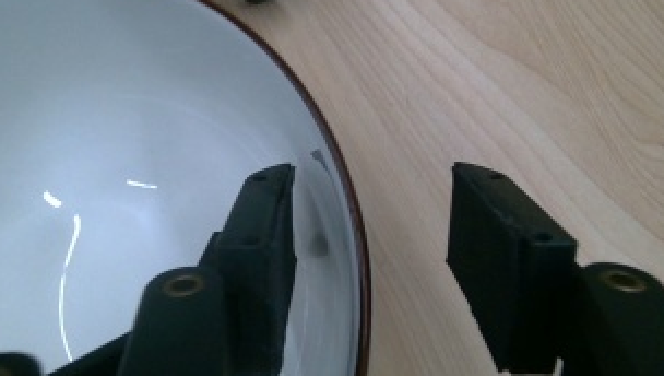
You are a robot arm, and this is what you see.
whether pixel (x=457, y=243) is farther from the viewer than pixel (x=254, y=1)
Answer yes or no.
Answer:
No.
whether pixel (x=472, y=226) is farther from the viewer than pixel (x=18, y=239)
Answer yes or no.
Answer:
No.
whether pixel (x=590, y=18) is farther from the viewer than pixel (x=92, y=272)
Answer yes or no.
Answer:
Yes.
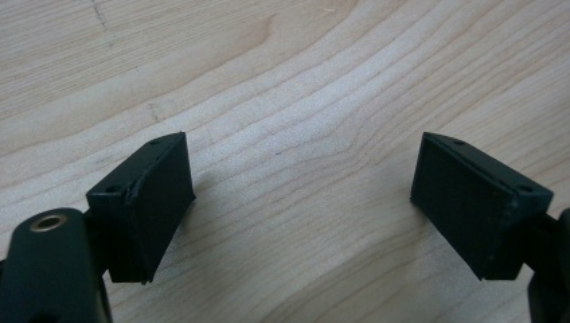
whether pixel (x=269, y=85) is farther from the viewer than pixel (x=168, y=284)
Answer yes or no.
Answer:
Yes.
whether pixel (x=205, y=97) is farther from the viewer than pixel (x=510, y=292)
Answer yes or no.
Answer:
Yes.
whether pixel (x=414, y=271) is farther from the viewer than pixel (x=412, y=76)
Answer yes or no.
Answer:
No.
